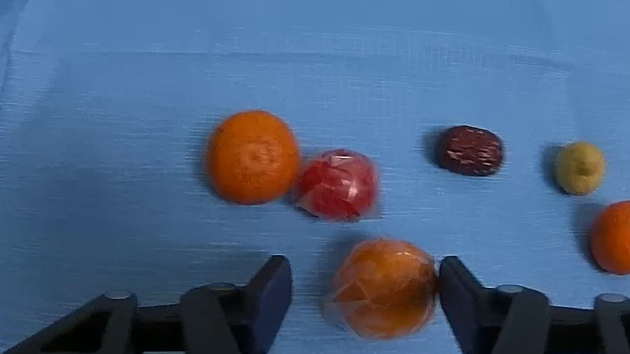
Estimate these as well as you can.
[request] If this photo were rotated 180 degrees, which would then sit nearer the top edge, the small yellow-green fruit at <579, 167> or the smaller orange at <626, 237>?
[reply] the smaller orange
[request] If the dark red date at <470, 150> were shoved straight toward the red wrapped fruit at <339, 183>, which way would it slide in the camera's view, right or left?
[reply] left
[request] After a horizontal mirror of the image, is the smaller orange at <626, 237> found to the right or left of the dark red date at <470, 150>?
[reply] left
